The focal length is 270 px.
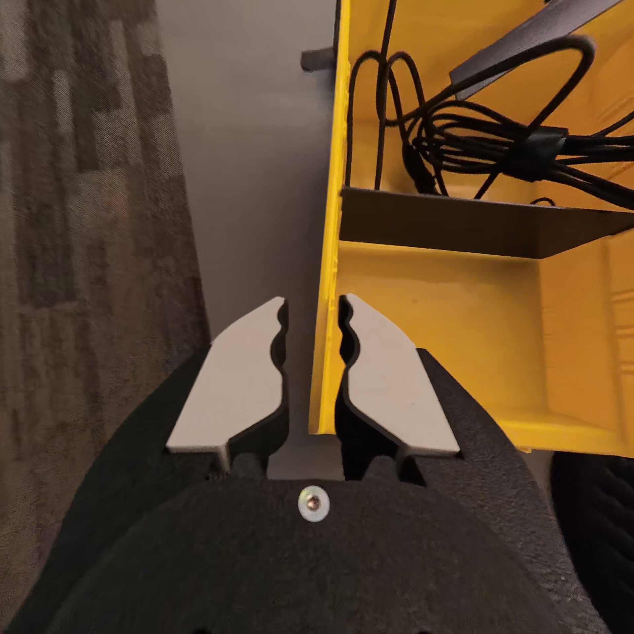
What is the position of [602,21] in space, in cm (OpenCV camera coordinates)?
(19.2, -19.9, 17.9)

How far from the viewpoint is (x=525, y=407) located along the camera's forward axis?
0.714ft

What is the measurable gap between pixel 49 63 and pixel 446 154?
1.790m

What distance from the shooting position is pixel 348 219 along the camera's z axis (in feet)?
0.639

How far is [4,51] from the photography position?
44.22 inches

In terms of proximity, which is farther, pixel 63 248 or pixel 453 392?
pixel 63 248

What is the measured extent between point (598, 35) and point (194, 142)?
32.3cm

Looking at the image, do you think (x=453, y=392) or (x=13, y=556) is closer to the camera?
(x=453, y=392)

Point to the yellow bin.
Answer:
(334, 240)

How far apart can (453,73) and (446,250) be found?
12.4 cm

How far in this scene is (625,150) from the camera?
6.28 inches

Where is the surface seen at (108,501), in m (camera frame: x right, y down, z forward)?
(-0.041, 0.036, 0.052)

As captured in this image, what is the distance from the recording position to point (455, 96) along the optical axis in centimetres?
19.3

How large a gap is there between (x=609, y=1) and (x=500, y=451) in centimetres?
27.1

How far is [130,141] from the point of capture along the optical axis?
106.4 cm

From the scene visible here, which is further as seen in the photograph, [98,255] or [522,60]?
[98,255]

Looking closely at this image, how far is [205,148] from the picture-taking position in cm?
25.4

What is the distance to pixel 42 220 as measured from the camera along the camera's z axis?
1.009 m
